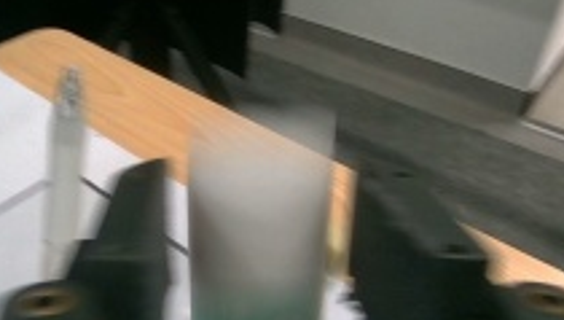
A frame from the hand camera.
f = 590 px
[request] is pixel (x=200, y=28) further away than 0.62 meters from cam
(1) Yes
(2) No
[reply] 1
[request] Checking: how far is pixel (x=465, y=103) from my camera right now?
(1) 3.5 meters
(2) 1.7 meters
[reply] 2
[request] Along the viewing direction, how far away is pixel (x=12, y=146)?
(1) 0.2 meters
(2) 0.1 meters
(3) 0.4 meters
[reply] 3
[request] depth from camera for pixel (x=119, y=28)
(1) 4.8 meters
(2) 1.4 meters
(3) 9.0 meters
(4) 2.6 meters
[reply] 2
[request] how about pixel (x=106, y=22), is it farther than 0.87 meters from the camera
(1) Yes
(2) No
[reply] 1
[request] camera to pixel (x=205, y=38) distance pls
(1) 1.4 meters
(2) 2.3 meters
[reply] 1
